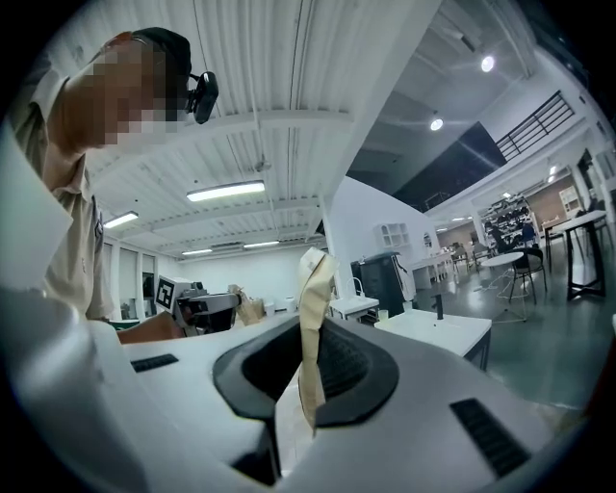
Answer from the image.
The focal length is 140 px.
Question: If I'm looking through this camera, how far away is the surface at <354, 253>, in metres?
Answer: 3.457

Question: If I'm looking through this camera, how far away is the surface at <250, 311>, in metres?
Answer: 0.263

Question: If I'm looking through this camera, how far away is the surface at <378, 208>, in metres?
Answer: 3.881

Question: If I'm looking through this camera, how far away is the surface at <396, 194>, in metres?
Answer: 7.497

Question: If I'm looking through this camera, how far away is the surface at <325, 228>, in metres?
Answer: 2.788

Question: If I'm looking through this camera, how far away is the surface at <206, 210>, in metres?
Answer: 2.675

